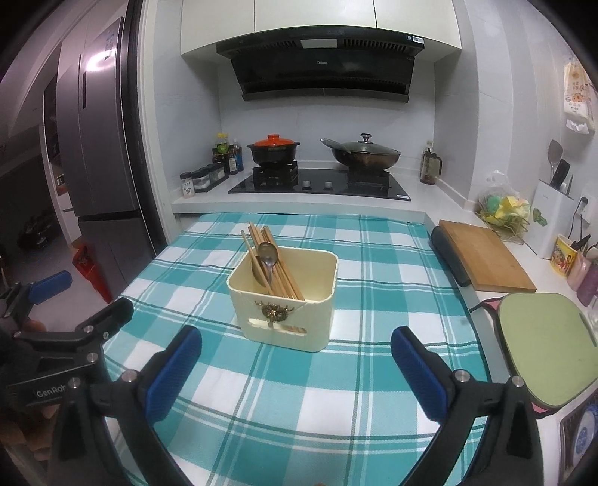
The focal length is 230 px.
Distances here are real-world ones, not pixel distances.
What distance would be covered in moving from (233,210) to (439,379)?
86.2cm

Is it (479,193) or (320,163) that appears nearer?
(479,193)

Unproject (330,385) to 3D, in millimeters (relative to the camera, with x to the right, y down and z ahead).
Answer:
(55, 193, 310)

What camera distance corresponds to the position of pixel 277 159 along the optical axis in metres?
0.949

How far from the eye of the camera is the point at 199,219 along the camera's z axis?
2.769 ft

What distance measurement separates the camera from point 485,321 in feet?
1.005

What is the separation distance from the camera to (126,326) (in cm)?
39.8

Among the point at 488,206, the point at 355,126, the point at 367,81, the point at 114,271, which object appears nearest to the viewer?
the point at 488,206

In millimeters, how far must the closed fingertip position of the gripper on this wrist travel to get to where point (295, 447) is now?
236

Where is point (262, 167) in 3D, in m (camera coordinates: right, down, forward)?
(-0.152, -0.423, 0.997)

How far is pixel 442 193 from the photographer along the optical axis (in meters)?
0.891

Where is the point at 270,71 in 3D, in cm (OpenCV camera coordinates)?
(-11.9, -90.7, 83.6)

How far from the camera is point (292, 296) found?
0.383 m

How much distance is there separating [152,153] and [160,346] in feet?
2.414

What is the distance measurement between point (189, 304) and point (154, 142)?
68.5 cm

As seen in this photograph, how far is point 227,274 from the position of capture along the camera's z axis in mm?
545

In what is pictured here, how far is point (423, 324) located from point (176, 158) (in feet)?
3.525

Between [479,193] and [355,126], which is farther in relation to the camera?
[355,126]

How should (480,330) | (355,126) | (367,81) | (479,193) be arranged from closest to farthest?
(480,330) → (479,193) → (367,81) → (355,126)

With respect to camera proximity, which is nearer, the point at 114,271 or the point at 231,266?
the point at 231,266

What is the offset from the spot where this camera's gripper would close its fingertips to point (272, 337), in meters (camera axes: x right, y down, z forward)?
(-0.039, 0.092, 0.233)

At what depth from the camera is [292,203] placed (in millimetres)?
790

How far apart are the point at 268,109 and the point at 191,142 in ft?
1.562

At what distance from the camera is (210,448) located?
0.220 metres

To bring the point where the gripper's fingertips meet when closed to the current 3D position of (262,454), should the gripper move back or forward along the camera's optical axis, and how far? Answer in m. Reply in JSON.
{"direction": "forward", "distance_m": 0.090}

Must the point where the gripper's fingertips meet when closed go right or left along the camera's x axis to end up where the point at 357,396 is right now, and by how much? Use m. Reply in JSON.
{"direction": "right", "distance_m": 0.092}

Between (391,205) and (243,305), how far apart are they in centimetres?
64.3
